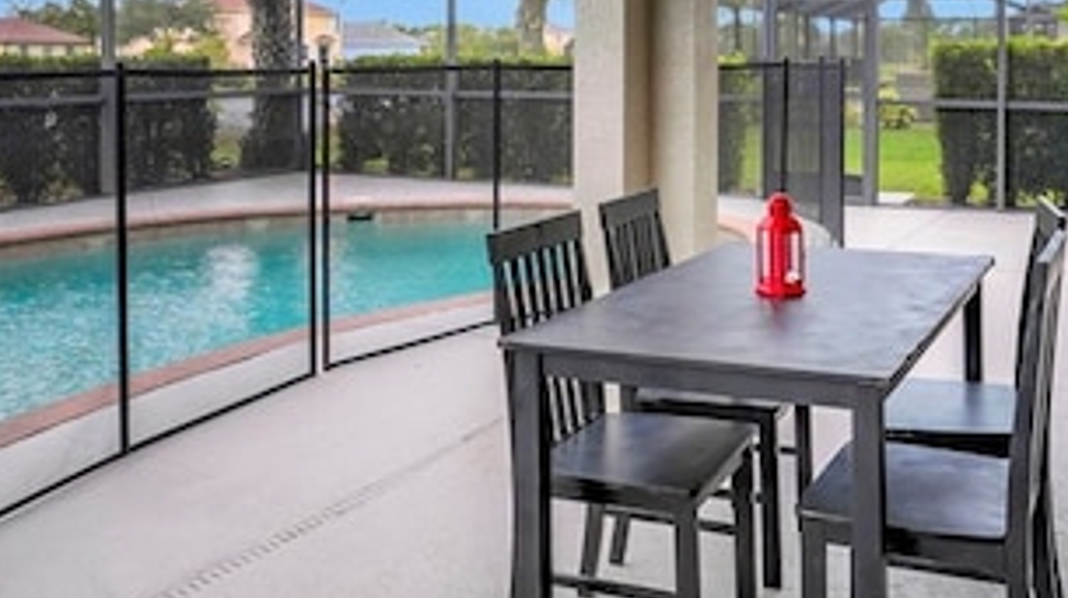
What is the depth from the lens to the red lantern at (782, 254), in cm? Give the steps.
Opposite edges: (780, 193), (779, 301)
Actual size across the view ≈ 26.5 cm
Size in pixels = √((780 - 779)² + (301 - 193)²) = 108 px
Focal length ≈ 1170 px
Depth = focal length × actual size / size in pixels = 1170 × 26.5 / 108 = 287.1 cm
